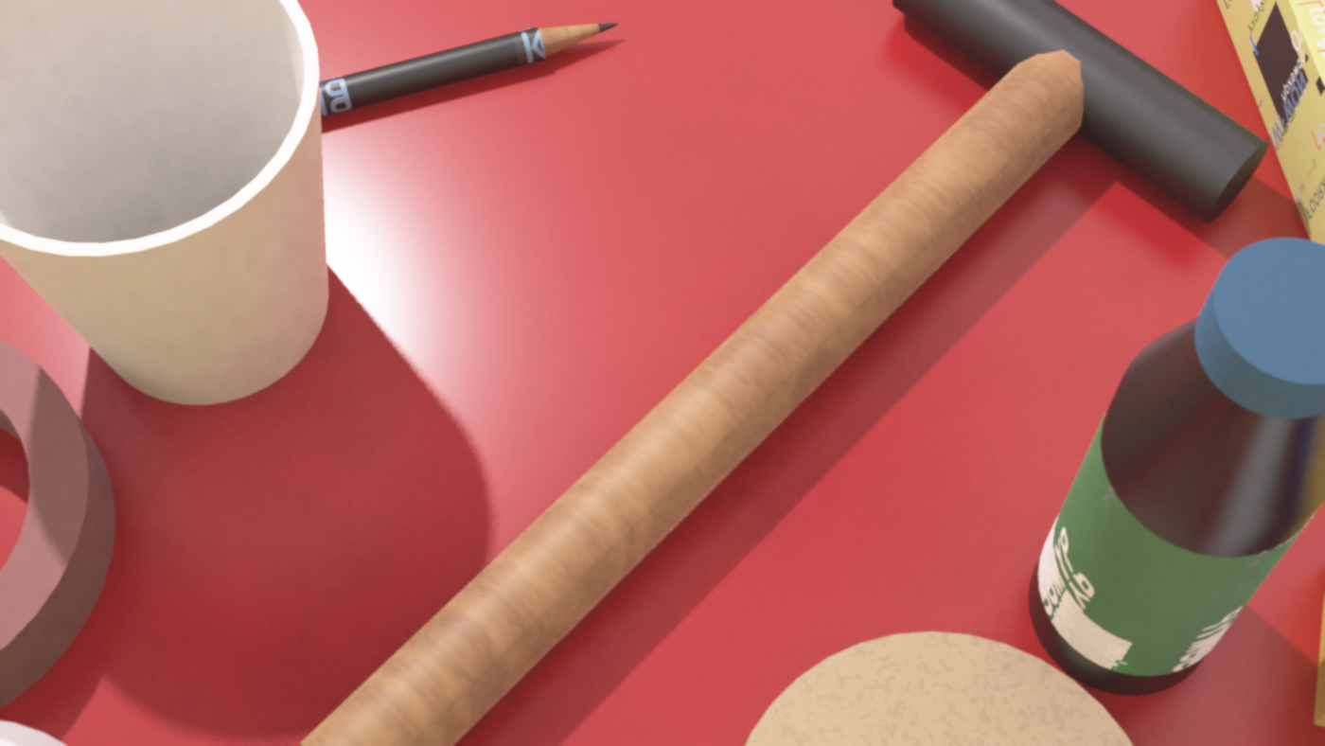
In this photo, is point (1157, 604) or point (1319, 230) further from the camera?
point (1319, 230)

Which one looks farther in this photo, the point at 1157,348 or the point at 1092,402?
the point at 1092,402

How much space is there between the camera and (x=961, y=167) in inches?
18.84

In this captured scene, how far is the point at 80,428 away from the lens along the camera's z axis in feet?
1.463

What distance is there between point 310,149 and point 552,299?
0.097m

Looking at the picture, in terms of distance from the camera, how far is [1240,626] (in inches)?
17.49

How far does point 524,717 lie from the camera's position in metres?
0.434

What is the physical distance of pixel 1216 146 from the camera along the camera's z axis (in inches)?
18.92

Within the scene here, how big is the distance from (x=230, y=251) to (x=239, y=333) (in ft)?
0.137

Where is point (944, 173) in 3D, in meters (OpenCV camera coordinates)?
(0.074, -0.052, 0.478)

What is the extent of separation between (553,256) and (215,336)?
0.330ft

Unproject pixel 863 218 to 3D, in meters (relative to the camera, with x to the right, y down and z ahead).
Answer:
(0.053, -0.040, 0.475)

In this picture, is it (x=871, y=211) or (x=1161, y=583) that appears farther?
(x=871, y=211)

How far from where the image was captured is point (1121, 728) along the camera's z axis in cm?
42.8

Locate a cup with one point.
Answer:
(160,159)

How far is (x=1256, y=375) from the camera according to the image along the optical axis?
316 millimetres

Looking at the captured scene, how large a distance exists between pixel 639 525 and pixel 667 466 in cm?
1.6

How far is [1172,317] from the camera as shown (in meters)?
0.486

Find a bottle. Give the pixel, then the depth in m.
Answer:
(1192,480), 0.344 m
